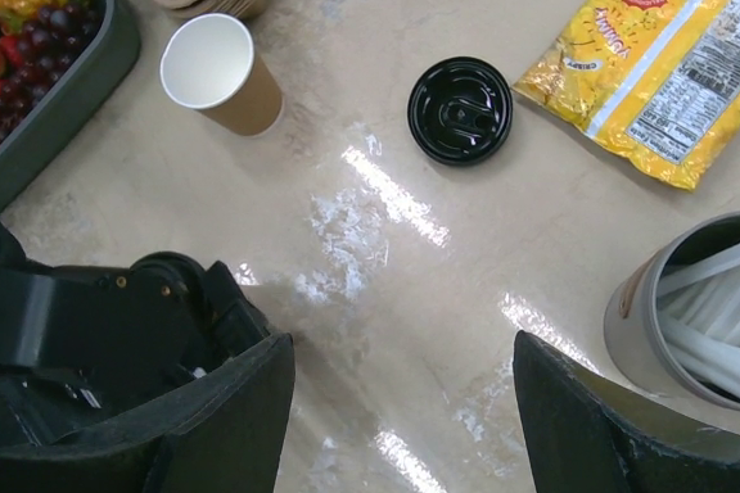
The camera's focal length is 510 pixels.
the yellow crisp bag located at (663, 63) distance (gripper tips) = 0.386 m
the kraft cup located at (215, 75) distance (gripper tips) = 0.388 m
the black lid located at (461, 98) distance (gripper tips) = 0.349 m
